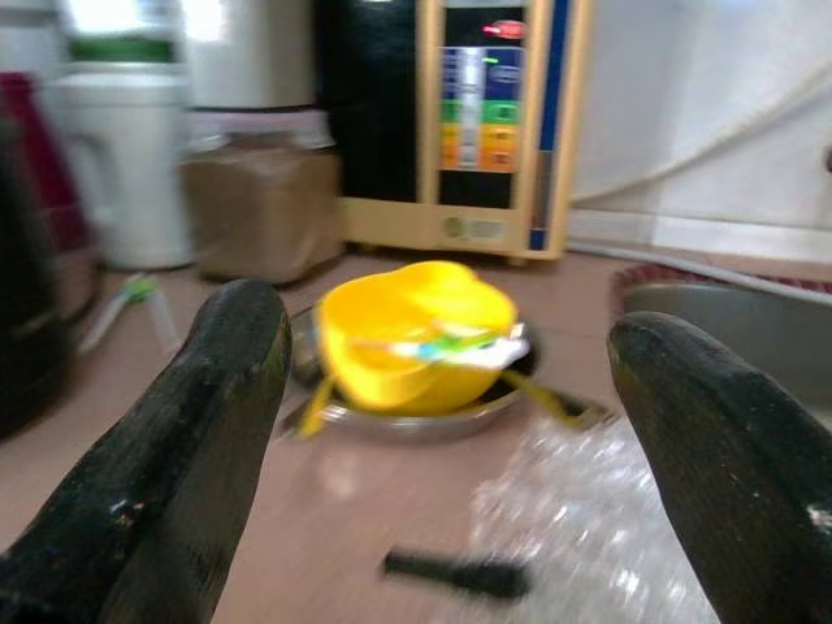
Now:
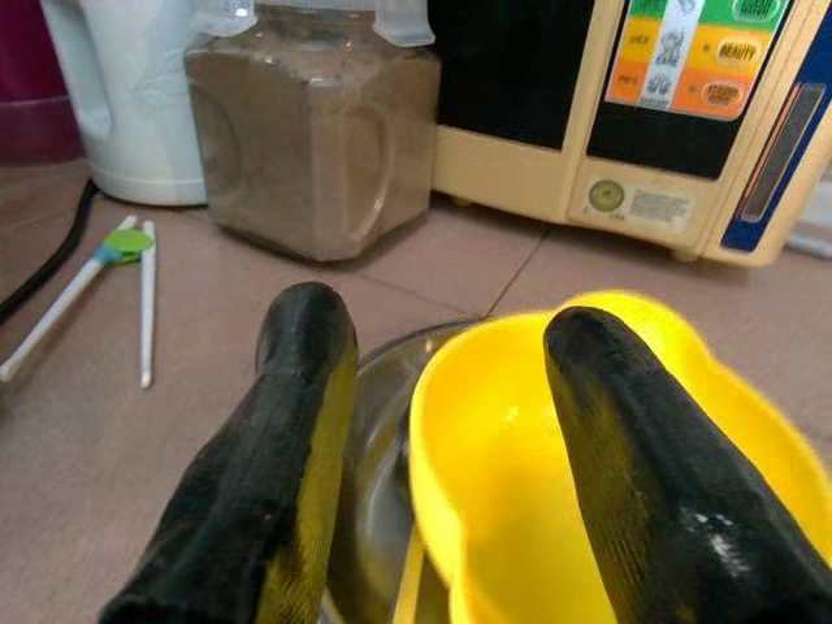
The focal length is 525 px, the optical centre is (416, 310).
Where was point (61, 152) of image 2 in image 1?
[73, 244]
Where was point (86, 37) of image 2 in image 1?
[107, 161]
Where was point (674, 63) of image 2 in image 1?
[472, 145]
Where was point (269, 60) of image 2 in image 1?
[233, 162]
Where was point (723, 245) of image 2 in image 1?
[530, 249]
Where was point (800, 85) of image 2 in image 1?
[540, 151]
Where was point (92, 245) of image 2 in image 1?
[115, 290]
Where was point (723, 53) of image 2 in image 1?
[498, 137]
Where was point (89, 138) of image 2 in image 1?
[101, 229]
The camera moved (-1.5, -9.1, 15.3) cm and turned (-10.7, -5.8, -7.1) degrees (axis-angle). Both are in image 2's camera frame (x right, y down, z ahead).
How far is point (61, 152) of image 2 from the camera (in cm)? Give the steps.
Same point in image 1: (73, 244)
Lens distortion: small
Without the rotation = (73, 244) rotated by (10.7, 5.8, 7.1) degrees = (147, 109)
Disparity in x = 147 − 61 = 86 px
Pixels from centre = 147 − 416 = -269 px
Depth = (focal length × move right − pixels from centre × move ahead) ÷ disparity = (525 × (-1.5) − (-269) × 15.3) ÷ 86 = (-787.5 − (-4115.7)) ÷ 86 = 3328.2 ÷ 86 = 38.7 cm
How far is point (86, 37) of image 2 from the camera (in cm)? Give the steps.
Same point in image 1: (107, 161)
Lens distortion: small
Without the rotation = (107, 161) rotated by (10.7, 5.8, 7.1) degrees = (181, 23)
Disparity in x = 181 − 86 = 95 px
Pixels from centre = 181 − 416 = -235 px
Depth = (focal length × move right − pixels from centre × move ahead) ÷ disparity = (525 × (-1.5) − (-235) × 15.3) ÷ 95 = (-787.5 − (-3595.5)) ÷ 95 = 2808 ÷ 95 = 29.6 cm
